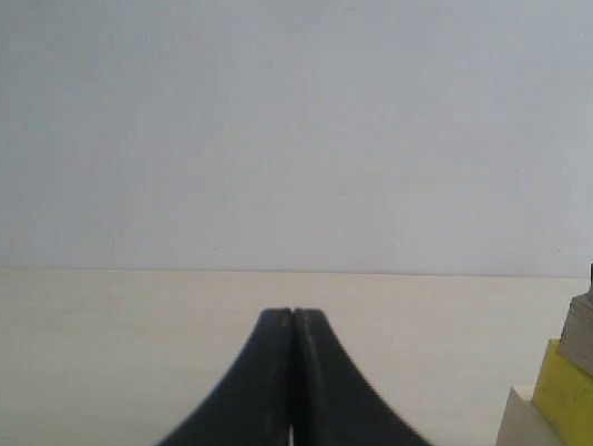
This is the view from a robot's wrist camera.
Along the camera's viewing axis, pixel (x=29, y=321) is 63.6 centimeters out.
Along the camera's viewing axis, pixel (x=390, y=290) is 75.2 centimeters out.
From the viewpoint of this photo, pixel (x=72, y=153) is 68.4 centimeters away.
